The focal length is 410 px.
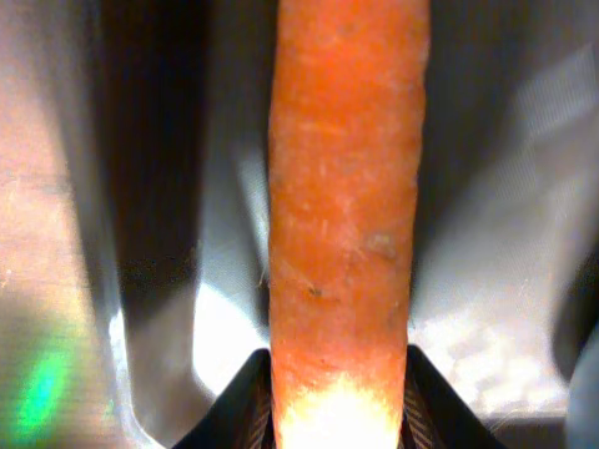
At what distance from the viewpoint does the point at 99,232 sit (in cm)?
7.7

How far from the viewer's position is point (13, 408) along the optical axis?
113 mm

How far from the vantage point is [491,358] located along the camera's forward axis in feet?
0.36

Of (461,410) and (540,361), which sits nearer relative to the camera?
(461,410)

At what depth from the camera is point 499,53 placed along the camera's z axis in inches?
2.27

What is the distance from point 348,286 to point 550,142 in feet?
0.14

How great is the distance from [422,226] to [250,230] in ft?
0.11

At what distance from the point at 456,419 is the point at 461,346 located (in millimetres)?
51

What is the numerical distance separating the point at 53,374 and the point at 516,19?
0.12 meters

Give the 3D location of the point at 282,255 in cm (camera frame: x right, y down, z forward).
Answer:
(-0.3, 0.5, 6.9)

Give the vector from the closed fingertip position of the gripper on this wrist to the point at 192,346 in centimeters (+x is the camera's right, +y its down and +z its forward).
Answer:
(-3.3, -0.5, 0.4)

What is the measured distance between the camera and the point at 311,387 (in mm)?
71

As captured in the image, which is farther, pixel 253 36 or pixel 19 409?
pixel 19 409

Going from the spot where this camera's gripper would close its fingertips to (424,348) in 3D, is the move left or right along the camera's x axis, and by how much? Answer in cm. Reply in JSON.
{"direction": "right", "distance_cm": 2.5}

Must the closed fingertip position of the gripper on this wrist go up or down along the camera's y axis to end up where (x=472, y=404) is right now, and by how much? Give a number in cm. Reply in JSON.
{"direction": "down", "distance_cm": 2.6}

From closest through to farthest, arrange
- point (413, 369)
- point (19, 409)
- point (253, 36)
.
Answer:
1. point (253, 36)
2. point (413, 369)
3. point (19, 409)

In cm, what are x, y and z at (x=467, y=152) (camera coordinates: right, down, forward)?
(2.9, -1.3, 6.8)

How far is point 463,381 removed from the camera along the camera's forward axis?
0.12m

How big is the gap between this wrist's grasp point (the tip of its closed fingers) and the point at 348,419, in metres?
0.02

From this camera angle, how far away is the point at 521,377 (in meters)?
0.12

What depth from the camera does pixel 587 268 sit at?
0.291 ft

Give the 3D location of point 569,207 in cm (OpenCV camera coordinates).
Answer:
(5.5, -0.3, 7.7)

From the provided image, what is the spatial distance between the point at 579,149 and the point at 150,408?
11.6 cm

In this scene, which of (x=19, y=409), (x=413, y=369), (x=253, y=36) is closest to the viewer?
(x=253, y=36)

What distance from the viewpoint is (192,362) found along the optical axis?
10.3 cm
